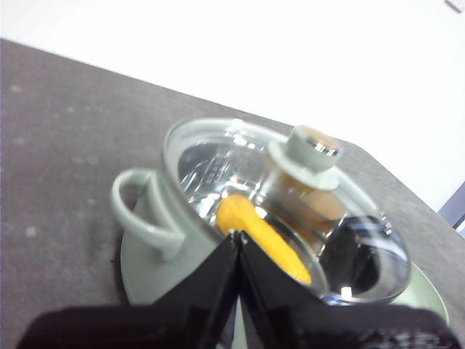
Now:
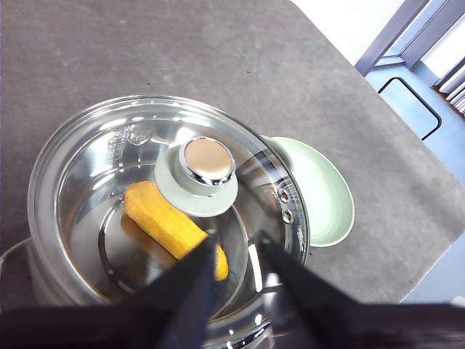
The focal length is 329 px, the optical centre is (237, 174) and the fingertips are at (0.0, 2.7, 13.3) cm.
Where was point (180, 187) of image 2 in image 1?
[292, 160]
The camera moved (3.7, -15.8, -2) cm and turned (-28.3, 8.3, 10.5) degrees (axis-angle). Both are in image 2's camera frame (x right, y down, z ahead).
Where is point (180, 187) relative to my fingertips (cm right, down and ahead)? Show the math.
Same point in image 1: (292, 160)
Lens distortion: small
Without the rotation = (292, 160) rotated by (28.3, -8.3, -10.5) degrees = (227, -27)
Disparity in y = -27 - 187 = -214 px
Pixels from centre = -27 - 174 = -201 px
Depth = (focal length · move down - pixels from centre · move ahead) / disparity = (329 · (-15.8) - (-201) · (-2)) / (-214) = (-5198.2 - 402) / (-214) = -5600.2 / (-214) = 26.2 cm
Right of the camera = (x - centre x) · depth / focal length = (180 - 237) · 26.2 / 329 = -4.5 cm
Down from the camera = (y - centre y) · depth / focal length = (187 - 174) · 26.2 / 329 = 1.0 cm
Offset = (right, down, depth) - fingertips = (-4.5, 1.0, 26.2) - (0.0, 2.7, 13.3) = (-4.5, -1.7, 12.9) cm
Would the fingertips close on that exact spot? no
